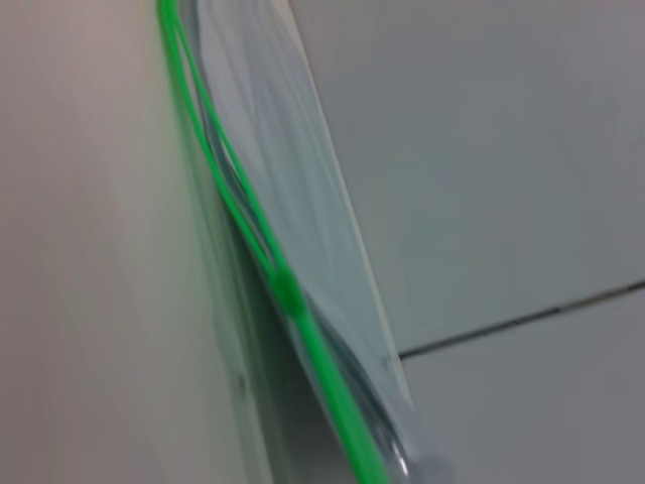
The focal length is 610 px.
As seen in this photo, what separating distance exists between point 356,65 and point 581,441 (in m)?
0.31

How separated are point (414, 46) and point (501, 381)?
25.3cm

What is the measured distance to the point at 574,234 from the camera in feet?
1.35

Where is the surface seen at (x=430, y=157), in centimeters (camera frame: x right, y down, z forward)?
(7.4, -6.3, 44.7)

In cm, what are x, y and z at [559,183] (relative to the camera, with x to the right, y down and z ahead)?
(15.8, -4.1, 42.1)

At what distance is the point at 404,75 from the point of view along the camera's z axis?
1.520ft

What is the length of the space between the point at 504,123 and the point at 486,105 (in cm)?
1.9

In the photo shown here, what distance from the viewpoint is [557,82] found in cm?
43.7

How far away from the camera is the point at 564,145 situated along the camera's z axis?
42.6 cm

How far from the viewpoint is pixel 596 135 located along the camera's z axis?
42.1 cm

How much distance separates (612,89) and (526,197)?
9.5 centimetres

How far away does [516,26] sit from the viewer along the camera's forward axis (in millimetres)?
452

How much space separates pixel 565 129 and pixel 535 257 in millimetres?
93

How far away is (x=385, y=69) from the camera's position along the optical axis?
0.47m

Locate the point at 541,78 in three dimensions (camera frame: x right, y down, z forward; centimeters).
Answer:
(15.2, -11.8, 44.0)

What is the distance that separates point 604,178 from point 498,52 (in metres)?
0.12

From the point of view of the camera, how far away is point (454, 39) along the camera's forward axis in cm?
46.1

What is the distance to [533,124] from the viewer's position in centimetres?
43.4
